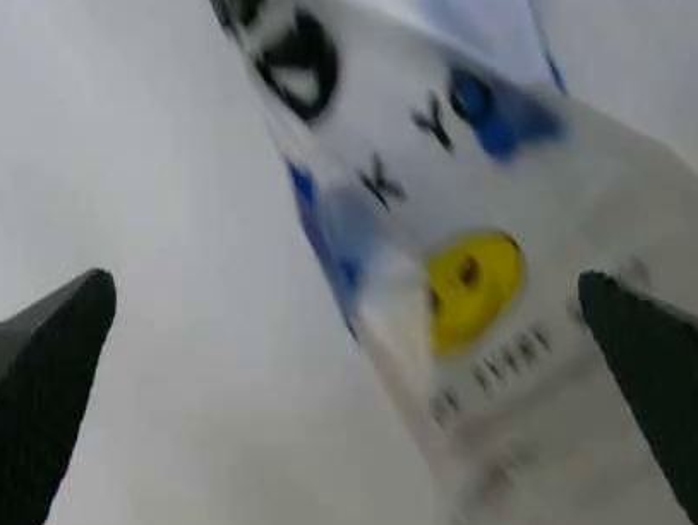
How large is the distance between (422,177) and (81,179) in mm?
310

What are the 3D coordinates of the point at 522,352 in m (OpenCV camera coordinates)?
(0.123, 0.049, 0.419)

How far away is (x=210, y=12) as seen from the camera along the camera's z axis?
1.305 feet

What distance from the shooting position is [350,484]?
51.7 centimetres

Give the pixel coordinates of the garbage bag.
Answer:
[470, 282]

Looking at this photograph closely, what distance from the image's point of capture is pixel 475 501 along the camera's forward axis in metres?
0.480

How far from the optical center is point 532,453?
17.59 inches

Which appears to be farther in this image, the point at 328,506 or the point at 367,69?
the point at 328,506

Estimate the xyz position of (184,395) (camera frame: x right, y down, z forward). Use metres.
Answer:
(-0.168, 0.100, 0.546)

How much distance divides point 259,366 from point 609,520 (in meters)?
0.296

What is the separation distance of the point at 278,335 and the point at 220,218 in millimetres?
92

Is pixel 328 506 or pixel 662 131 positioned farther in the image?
pixel 328 506

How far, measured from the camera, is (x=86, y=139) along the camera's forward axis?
1.542 ft

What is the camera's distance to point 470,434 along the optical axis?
458mm

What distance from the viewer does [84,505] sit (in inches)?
26.72

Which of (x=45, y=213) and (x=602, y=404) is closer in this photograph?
(x=602, y=404)

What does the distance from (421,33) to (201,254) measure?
0.765 ft

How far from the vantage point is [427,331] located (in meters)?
0.437
